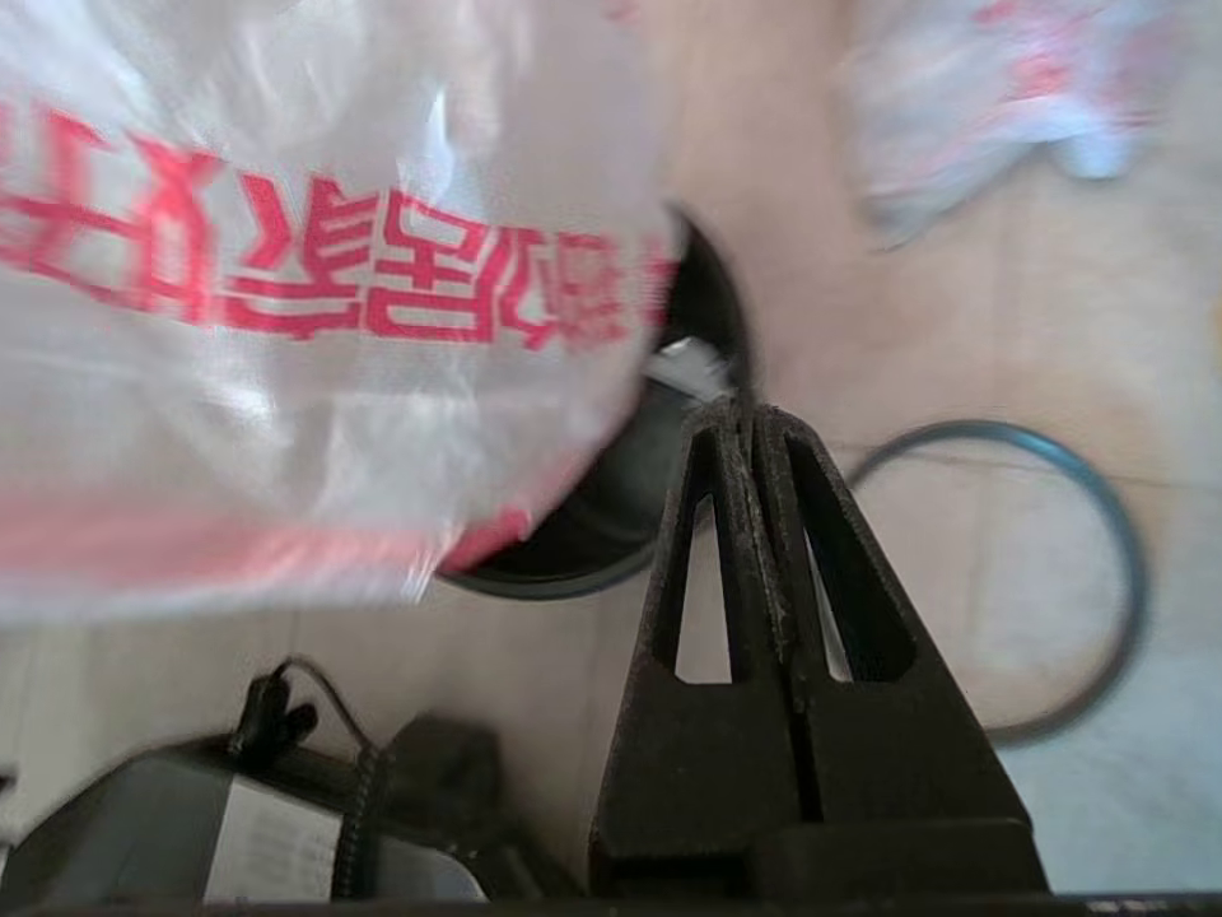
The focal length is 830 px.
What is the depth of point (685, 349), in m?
0.691
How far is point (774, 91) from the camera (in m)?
0.725
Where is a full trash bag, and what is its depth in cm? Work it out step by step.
Location: (987, 102)
Endpoints: (849, 123), (1151, 123)
Span in the image = 1151 - 849 = 302 px
True span ≈ 22.6 cm
Depth = focal length × true span / span in the image = 830 × 22.6 / 302 = 62.1 cm
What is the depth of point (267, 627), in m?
0.783
